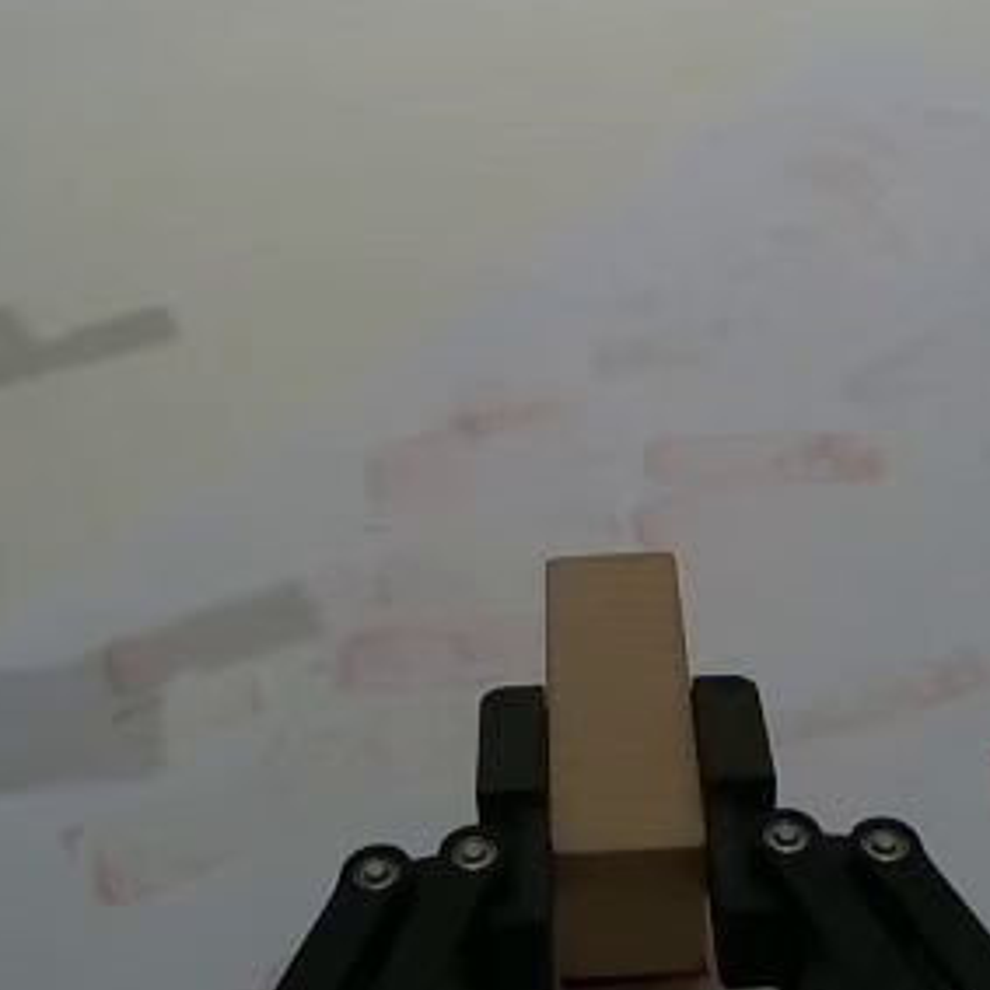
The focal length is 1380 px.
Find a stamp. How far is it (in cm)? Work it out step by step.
Location: (620, 743)
Endpoints: (617, 554), (636, 987)
Span in pixels = sqrt((636 - 617)^2 + (987 - 554)^2) = 433 px
Physical span: about 5.3 cm
Depth = focal length * physical span / span in pixels = 1380 * 5.3 / 433 = 16.9 cm
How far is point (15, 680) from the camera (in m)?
0.21
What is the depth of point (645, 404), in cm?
26.1
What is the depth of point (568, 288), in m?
0.29
